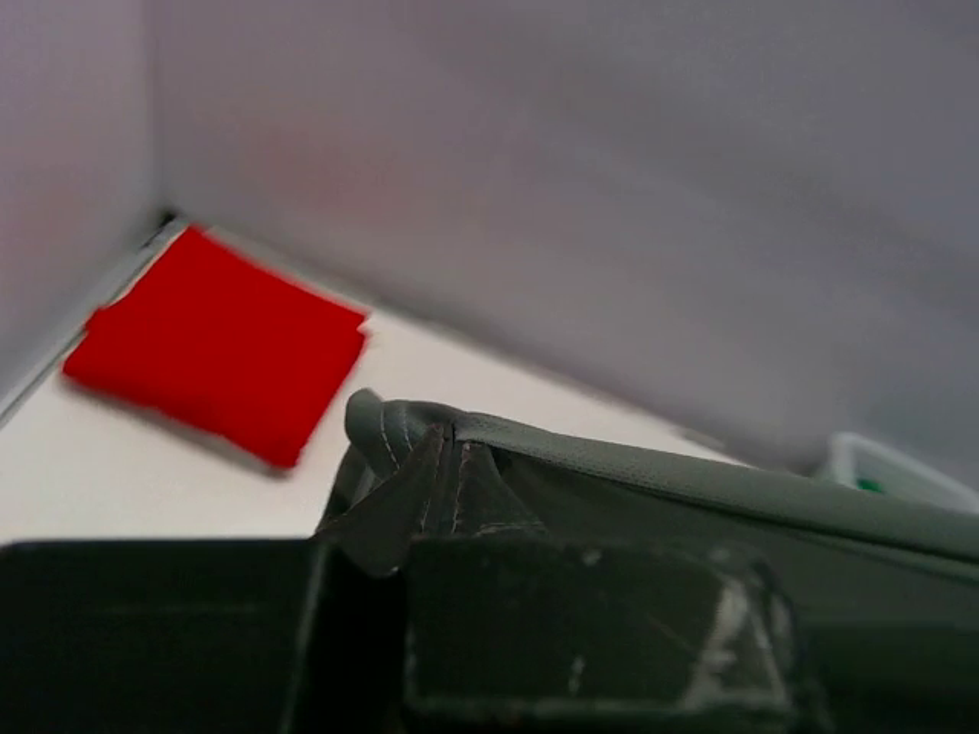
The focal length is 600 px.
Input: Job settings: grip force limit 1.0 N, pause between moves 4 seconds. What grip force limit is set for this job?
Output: 1.0 N
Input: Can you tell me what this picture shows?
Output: A dark gripper is close to a dark grey-green fabric item on a white surface, with a folded red cloth behind it, a white container at the right and pale walls around.
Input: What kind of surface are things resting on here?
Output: A white tabletop
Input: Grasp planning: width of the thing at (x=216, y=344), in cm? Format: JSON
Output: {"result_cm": 23.6}
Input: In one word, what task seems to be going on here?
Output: Folding
